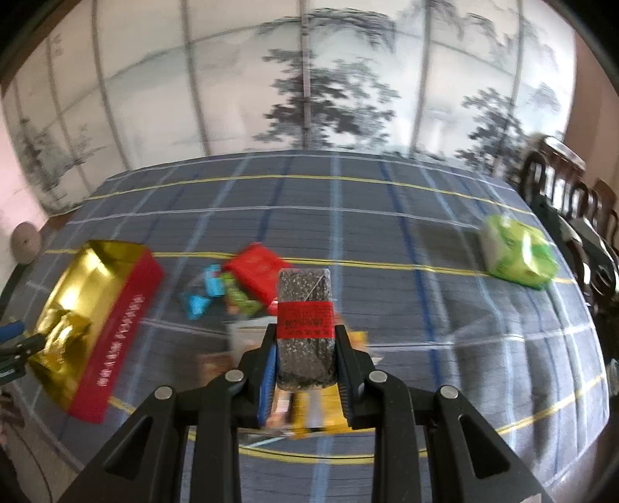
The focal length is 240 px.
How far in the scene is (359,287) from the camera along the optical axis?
10.48 inches

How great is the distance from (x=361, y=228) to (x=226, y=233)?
19.7 cm

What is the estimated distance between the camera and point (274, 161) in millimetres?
492

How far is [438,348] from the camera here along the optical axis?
20.9 centimetres

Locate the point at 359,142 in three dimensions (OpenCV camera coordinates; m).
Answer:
(0.240, -0.547, 0.922)

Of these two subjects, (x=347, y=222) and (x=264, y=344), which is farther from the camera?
(x=347, y=222)

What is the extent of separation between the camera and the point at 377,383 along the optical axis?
0.231 ft

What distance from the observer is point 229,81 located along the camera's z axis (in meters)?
0.716

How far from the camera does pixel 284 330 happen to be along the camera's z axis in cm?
10.5

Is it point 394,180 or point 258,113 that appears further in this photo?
point 258,113

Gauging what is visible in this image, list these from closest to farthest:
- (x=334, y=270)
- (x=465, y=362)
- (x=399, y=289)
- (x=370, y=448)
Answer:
(x=370, y=448), (x=465, y=362), (x=399, y=289), (x=334, y=270)

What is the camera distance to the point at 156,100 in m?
0.727

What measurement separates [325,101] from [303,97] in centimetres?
8.7

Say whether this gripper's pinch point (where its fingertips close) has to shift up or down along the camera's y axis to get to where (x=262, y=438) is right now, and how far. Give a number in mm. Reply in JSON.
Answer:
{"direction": "down", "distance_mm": 101}

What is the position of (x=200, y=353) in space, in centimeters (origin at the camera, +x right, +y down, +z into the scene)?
(-10.6, 8.7, 21.5)

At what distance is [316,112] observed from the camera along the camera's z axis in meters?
0.813

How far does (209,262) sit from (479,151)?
127.2 cm

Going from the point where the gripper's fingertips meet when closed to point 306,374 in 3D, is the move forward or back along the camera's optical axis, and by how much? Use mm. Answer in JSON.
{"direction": "back", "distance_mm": 34}

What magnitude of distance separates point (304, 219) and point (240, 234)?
0.095 m

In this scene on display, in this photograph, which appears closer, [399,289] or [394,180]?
[399,289]

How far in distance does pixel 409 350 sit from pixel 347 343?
0.151 m

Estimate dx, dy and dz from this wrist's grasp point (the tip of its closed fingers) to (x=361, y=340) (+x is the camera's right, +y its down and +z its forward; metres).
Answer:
(0.053, 0.033, 0.089)

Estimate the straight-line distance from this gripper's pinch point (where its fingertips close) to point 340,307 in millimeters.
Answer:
126

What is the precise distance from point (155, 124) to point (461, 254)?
127.4cm

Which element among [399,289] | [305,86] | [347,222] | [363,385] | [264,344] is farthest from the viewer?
[305,86]

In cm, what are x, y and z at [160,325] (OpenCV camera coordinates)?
(-16.7, 6.7, 23.4)

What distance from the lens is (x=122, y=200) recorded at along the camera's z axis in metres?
0.441
